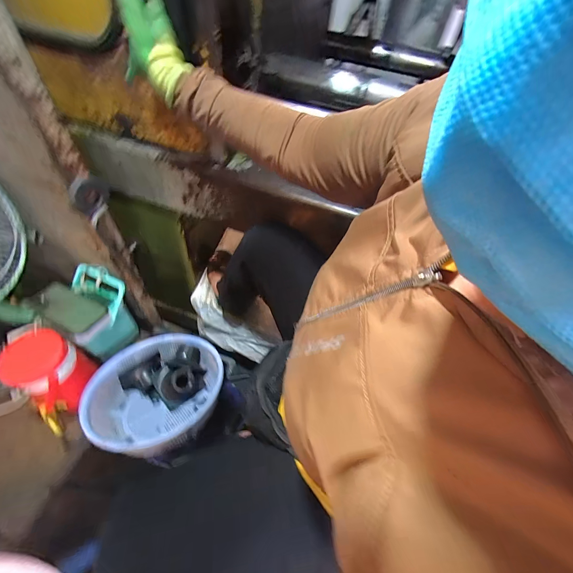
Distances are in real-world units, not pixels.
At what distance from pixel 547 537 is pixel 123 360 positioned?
0.703m

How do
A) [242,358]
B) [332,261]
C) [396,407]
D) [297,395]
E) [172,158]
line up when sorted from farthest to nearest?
1. [242,358]
2. [172,158]
3. [332,261]
4. [297,395]
5. [396,407]

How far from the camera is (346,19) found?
124.6 cm

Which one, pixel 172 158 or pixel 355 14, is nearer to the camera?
pixel 172 158

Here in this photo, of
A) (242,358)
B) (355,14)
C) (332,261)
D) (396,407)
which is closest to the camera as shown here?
(396,407)

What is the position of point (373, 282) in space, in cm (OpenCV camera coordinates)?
(6.7, -0.2, 20.7)

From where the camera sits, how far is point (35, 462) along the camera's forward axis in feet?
1.859

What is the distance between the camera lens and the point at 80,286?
0.652m

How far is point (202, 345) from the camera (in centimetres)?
66.5

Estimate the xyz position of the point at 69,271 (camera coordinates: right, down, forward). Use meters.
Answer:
(-0.658, -0.043, 0.825)

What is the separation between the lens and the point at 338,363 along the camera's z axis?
205 mm

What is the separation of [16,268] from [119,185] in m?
0.295

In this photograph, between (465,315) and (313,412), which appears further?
(313,412)

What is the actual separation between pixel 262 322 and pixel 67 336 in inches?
20.62

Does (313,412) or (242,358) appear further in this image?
(242,358)

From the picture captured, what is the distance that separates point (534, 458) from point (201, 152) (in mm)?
679

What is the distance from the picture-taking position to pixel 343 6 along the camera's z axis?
1.182m

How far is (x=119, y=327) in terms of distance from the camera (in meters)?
0.667

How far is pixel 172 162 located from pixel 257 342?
0.627 m

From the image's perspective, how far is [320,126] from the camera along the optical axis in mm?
354

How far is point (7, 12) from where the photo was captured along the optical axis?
12.80 inches

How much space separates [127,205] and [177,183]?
0.203 meters

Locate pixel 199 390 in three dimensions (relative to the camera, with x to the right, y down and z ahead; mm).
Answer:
(-199, 242, 619)
